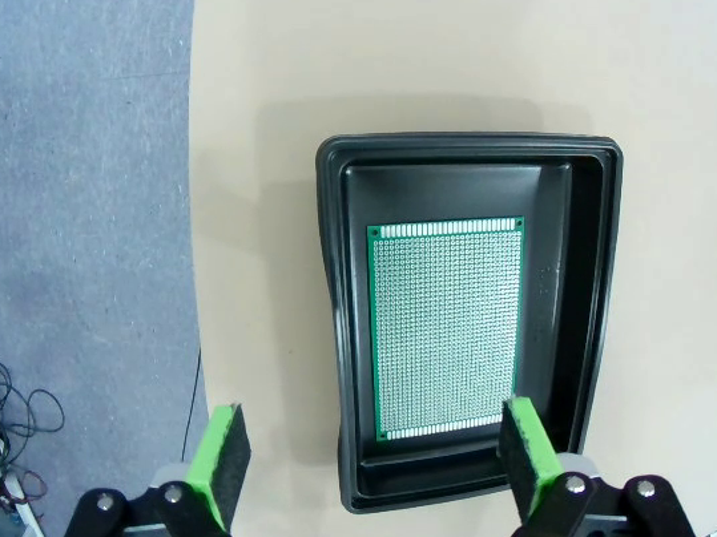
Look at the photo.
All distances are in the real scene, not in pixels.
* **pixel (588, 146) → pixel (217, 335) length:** 19.5 centimetres
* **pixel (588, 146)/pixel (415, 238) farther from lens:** pixel (415, 238)
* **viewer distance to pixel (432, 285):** 23.3 centimetres
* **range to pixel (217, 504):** 10.0 centimetres
